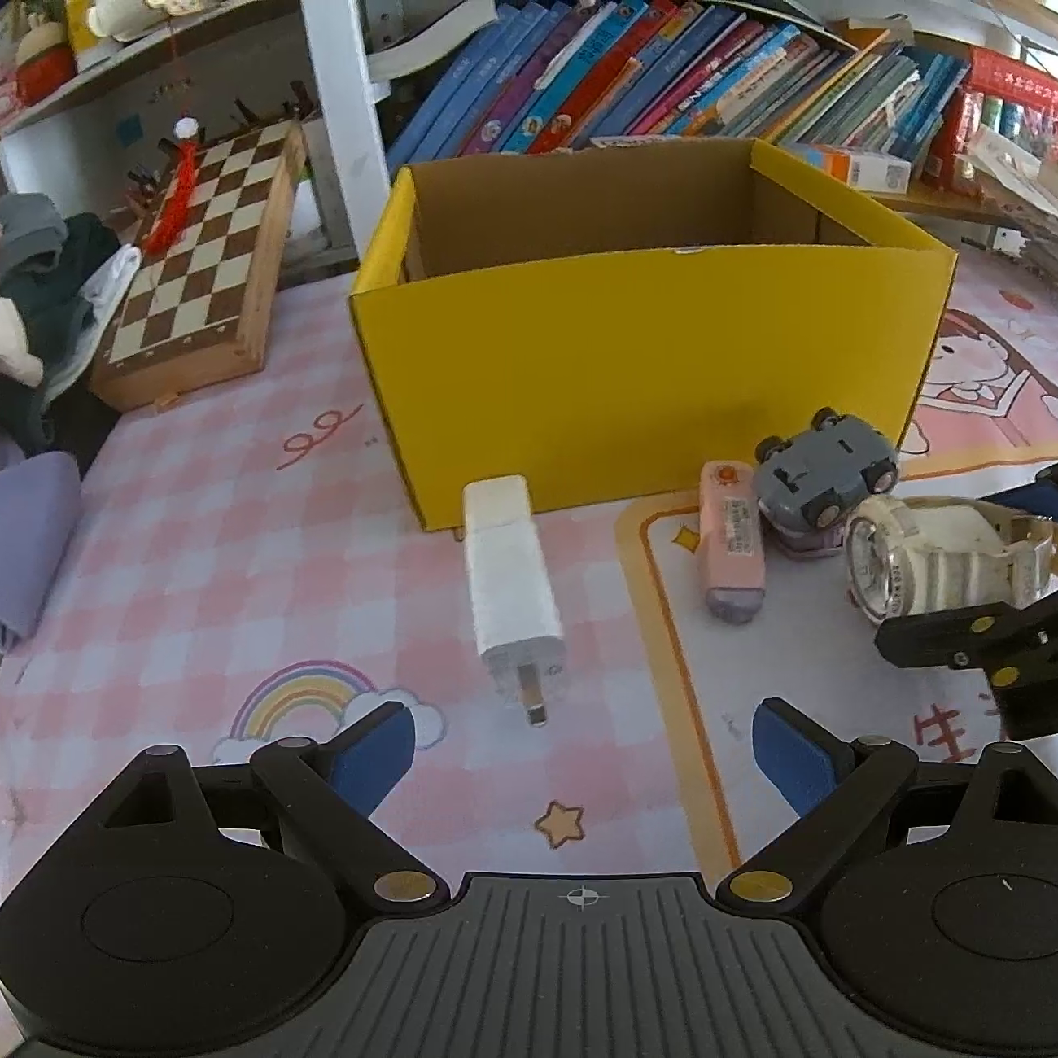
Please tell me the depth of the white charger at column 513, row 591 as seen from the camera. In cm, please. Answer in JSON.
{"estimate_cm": 19.4}

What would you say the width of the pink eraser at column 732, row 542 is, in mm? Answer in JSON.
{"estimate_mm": 26}

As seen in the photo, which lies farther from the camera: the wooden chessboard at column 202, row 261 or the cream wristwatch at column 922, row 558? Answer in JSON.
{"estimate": "wooden chessboard"}

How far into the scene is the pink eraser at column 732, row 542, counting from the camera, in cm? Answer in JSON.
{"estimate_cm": 23.5}

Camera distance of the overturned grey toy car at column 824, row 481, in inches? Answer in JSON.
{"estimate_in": 8.7}

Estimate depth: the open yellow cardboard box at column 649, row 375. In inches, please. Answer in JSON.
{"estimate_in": 8.8}

